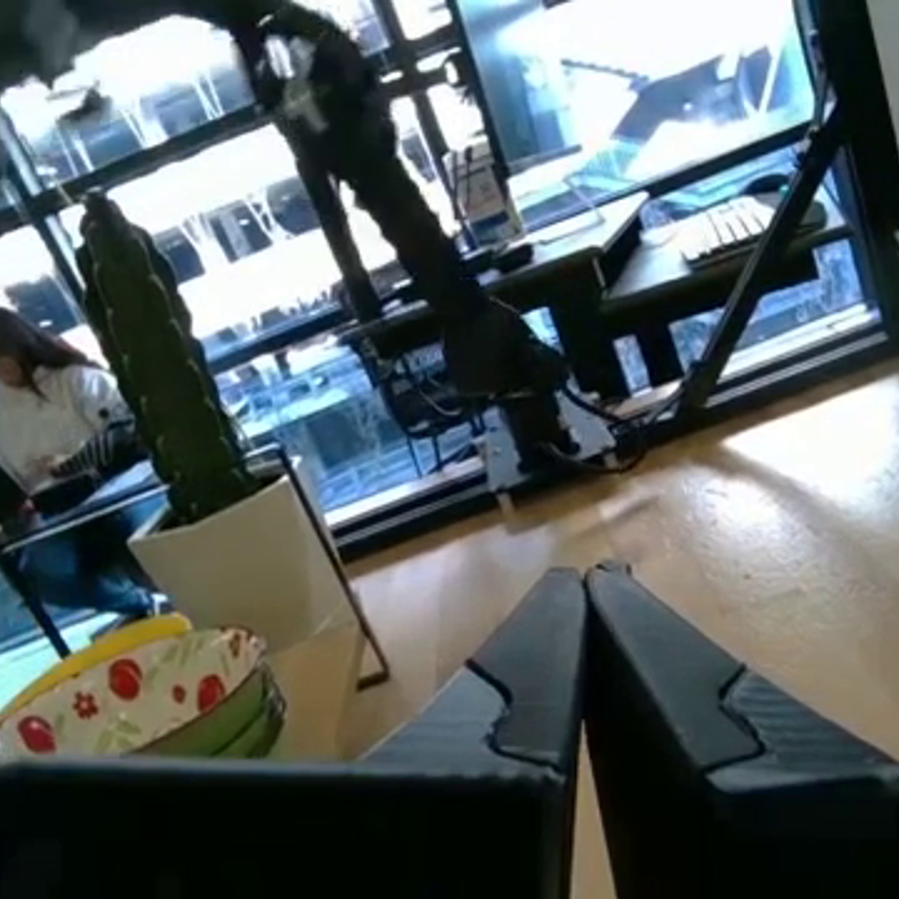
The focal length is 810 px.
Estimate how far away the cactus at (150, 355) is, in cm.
56.8
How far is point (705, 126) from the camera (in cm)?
321.5
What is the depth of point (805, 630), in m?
0.45
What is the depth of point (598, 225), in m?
1.40
